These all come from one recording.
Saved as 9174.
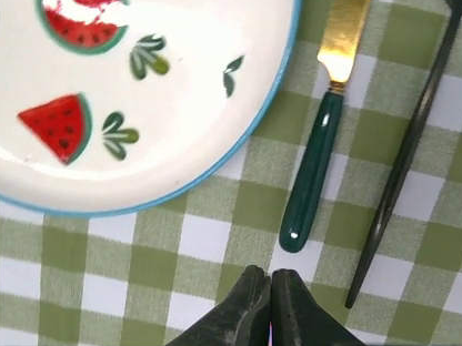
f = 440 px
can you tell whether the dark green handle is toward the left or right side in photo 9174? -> Right.
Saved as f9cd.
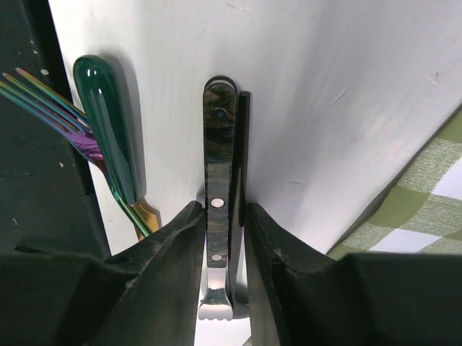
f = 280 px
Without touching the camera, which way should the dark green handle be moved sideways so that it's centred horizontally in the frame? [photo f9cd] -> Right.
